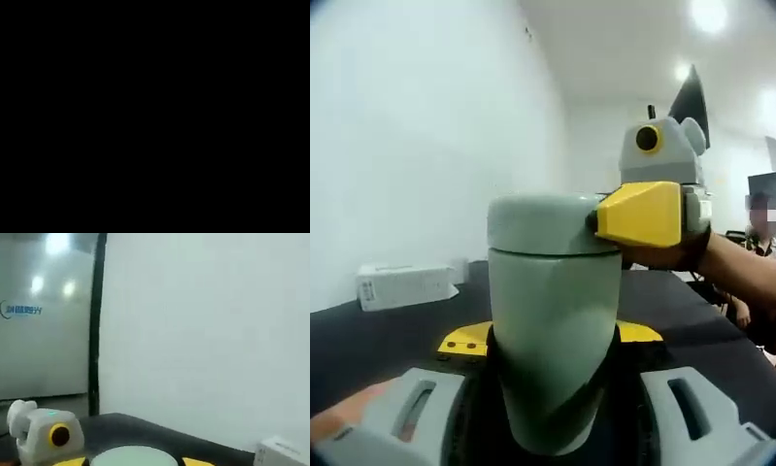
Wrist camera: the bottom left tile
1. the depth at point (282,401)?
34.4 cm
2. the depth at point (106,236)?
102.3 cm
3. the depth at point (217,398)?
47.6 cm
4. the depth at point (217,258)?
49.6 cm
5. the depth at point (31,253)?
69.9 cm
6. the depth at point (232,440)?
41.9 cm
